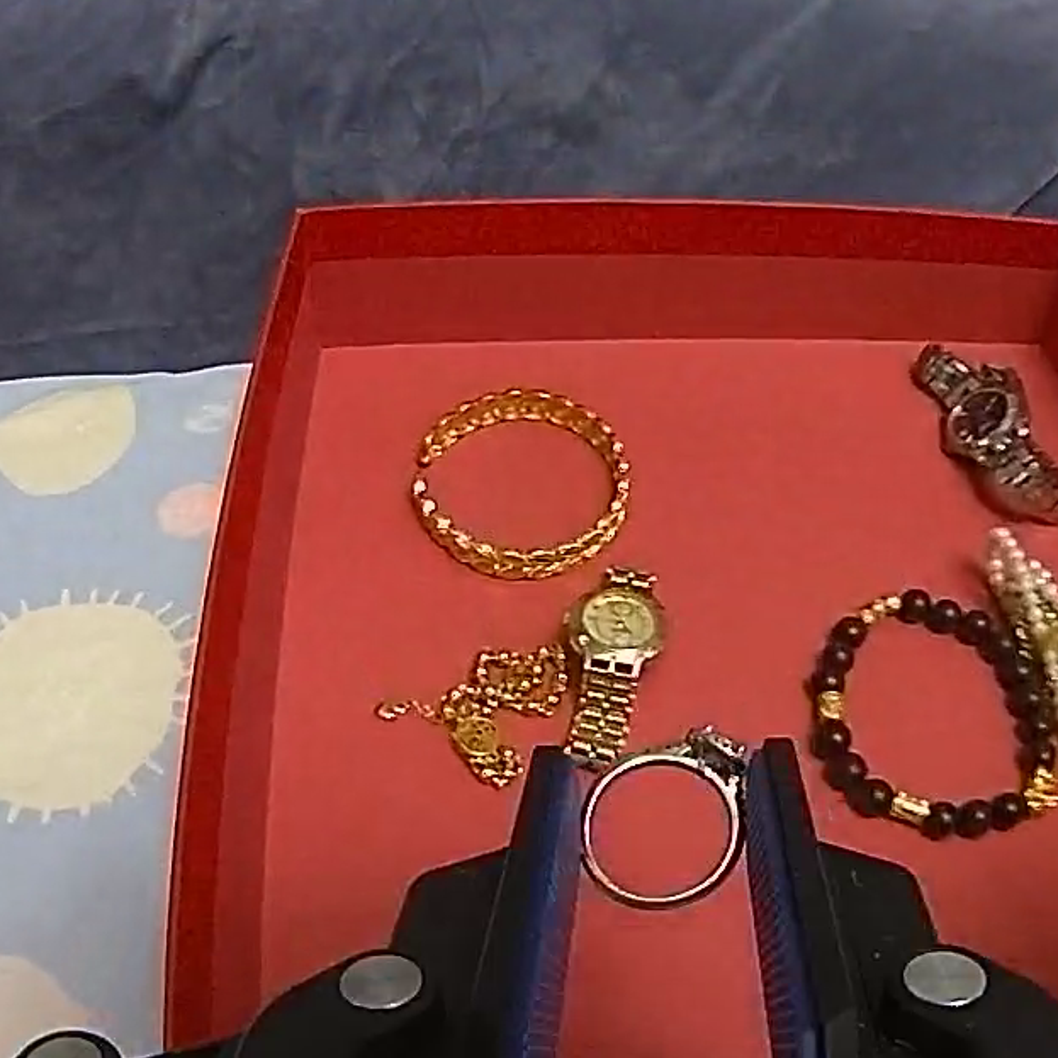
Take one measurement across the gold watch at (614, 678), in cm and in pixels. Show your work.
Real size ≈ 4.3 cm
Opposite edges: (614, 569), (614, 759)
Size in pixels = 759 - 569 = 190 px
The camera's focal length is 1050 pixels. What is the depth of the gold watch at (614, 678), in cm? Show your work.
Distance from the camera = focal length * real size / size in pixels = 1050 * 4.3 / 190 = 23.8 cm
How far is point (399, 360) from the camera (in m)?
0.299
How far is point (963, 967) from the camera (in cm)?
7.7
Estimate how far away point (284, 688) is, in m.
0.224
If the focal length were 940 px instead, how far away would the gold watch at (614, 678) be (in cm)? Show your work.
Distance from the camera = focal length * real size / size in pixels = 940 * 4.3 / 190 = 21.3 cm
